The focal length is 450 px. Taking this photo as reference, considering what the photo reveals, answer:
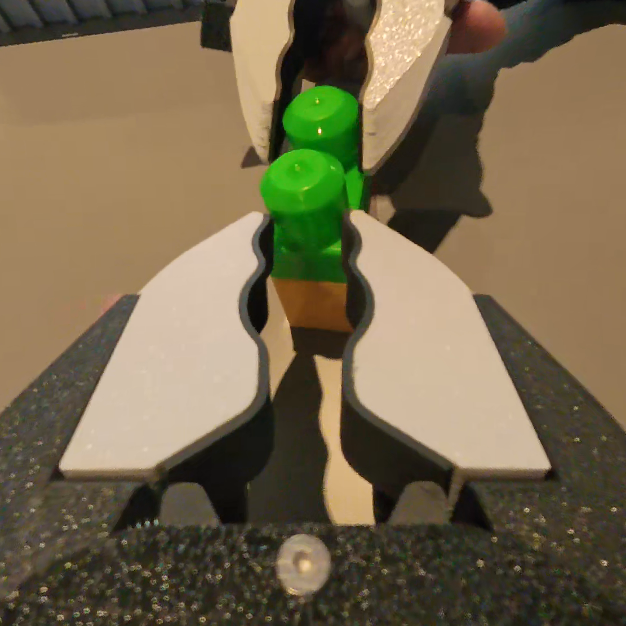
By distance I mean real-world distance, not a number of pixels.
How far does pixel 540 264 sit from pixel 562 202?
0.125 feet

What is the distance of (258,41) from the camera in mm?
149

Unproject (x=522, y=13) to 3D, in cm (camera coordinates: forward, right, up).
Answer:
(28.0, 13.8, 20.2)

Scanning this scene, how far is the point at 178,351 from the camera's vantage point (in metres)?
0.081

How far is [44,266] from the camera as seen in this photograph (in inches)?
9.16

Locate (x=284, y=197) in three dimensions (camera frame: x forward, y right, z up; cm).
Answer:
(12.7, -0.9, 3.5)

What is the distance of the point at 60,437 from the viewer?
0.069 metres

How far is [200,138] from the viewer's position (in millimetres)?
265

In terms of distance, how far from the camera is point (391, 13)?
140mm

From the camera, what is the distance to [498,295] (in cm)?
19.1

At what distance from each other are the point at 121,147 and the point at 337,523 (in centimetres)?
24.2

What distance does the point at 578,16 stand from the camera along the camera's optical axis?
27.1 centimetres

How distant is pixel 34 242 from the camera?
0.242 m

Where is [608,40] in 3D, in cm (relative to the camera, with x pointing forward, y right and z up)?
(25.6, 17.7, 16.7)

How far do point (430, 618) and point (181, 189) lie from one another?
23.7 cm

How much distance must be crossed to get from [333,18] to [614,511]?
197mm
